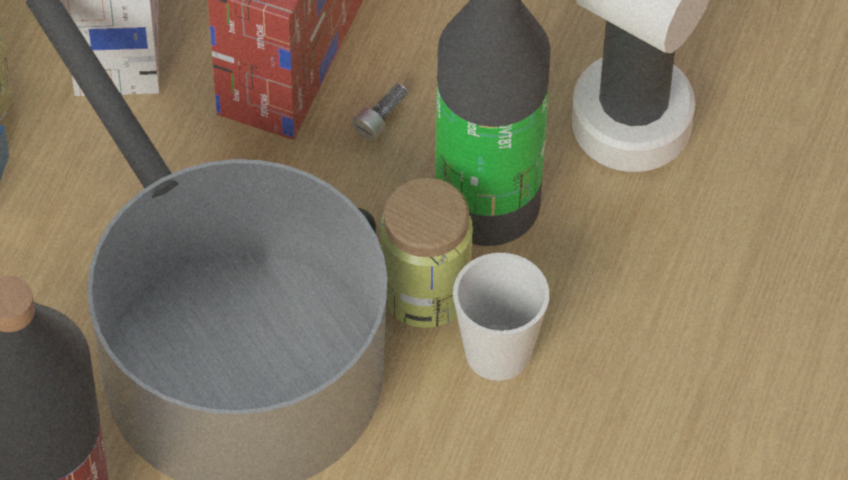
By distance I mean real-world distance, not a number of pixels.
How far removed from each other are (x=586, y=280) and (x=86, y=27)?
398 mm

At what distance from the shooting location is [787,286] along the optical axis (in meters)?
2.431

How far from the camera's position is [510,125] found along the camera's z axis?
2.323 metres

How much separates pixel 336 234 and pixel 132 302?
6.15 inches

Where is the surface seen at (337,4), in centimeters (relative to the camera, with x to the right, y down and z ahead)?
(-6.3, -17.0, 249.0)

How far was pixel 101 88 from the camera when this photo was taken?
2361 mm

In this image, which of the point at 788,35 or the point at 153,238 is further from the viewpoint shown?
the point at 788,35

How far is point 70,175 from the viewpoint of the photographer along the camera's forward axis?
97.53 inches

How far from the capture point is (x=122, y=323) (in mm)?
2406

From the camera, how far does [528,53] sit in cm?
228.3

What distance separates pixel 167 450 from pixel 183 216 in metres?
0.173

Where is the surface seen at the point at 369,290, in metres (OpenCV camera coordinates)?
(-0.038, 0.035, 2.373)

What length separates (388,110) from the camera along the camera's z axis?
2.494 meters

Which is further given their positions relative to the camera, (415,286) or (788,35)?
(788,35)

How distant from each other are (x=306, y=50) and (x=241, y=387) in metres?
0.249

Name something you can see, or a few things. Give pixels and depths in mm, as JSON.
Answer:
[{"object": "jar", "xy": [424, 250], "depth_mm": 2324}, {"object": "cup", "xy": [500, 313], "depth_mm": 2398}]

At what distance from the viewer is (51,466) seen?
215.1 centimetres

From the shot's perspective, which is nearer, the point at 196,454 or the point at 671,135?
the point at 196,454
